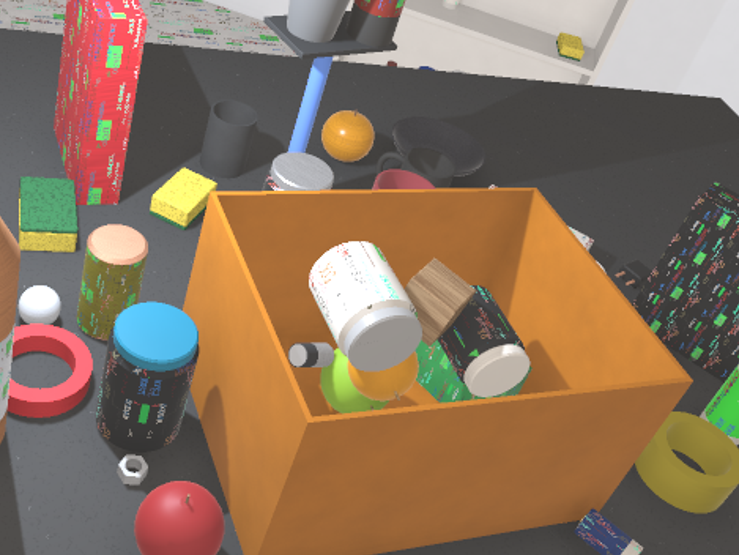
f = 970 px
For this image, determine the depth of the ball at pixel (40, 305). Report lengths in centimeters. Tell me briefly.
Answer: The depth of the ball at pixel (40, 305) is 103.4 centimetres.
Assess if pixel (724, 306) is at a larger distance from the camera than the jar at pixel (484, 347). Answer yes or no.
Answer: Yes.
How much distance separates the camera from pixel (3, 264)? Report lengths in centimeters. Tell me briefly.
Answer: Pixel (3, 264) has a depth from the camera of 78.0 centimetres.
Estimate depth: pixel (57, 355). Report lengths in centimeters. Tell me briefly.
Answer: In camera coordinates, pixel (57, 355) has a depth of 104.1 centimetres.
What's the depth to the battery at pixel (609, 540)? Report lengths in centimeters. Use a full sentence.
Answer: The battery at pixel (609, 540) has a depth from the camera of 104.7 centimetres.
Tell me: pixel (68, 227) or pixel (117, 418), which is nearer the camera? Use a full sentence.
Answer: Checking pixel (68, 227) against pixel (117, 418), the one with less depth is pixel (117, 418).
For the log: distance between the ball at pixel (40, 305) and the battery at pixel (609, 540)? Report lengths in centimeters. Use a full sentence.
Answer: Measured in 3D, the distance from the ball at pixel (40, 305) to the battery at pixel (609, 540) is 64.7 centimetres.
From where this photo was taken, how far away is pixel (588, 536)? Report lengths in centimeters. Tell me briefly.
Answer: Looking through the camera, pixel (588, 536) is about 105.6 centimetres away.
